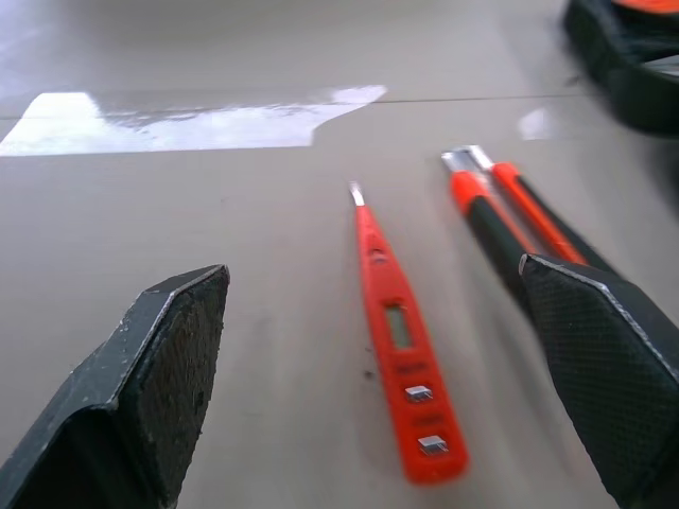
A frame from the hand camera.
Q1. Does the small all-orange screwdriver located at 404,338 measure less than 3cm from side to side?
A1. Yes.

Q2. What is the Euclidean distance between the small all-orange screwdriver located at 404,338 and the glossy tape strip located at 191,122, in cm?
A2. 15.7cm.

